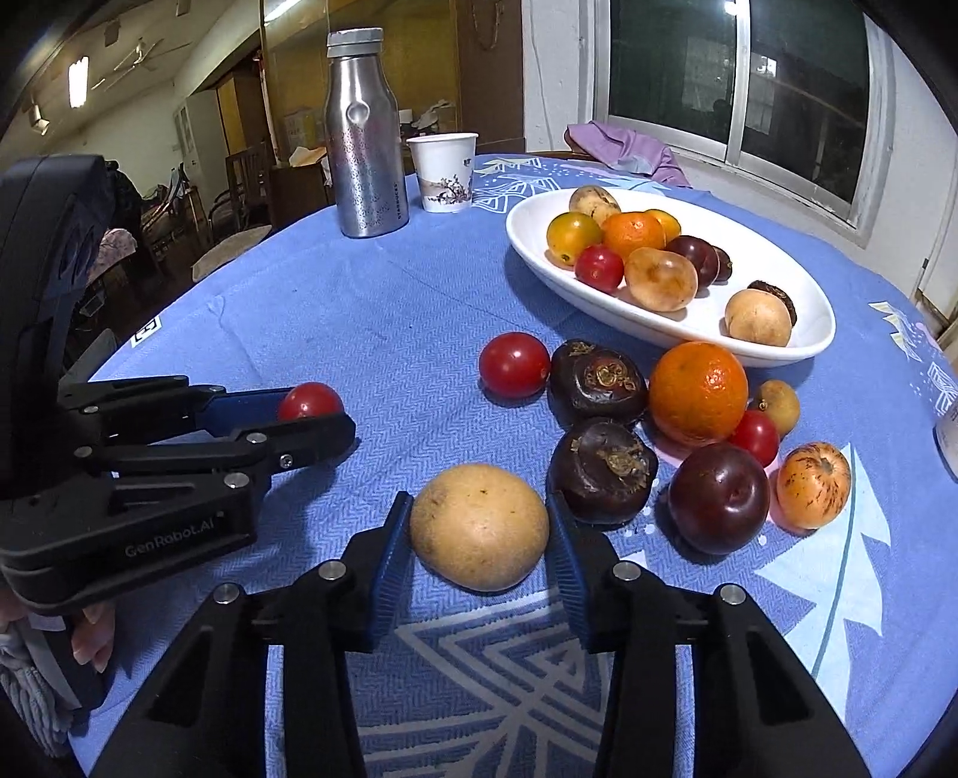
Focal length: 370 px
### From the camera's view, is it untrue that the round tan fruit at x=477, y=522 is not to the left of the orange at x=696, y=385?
yes

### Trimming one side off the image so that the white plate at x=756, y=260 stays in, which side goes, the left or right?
left

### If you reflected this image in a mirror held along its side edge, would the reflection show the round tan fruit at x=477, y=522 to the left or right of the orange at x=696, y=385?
right

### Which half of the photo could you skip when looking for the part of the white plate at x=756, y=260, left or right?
left

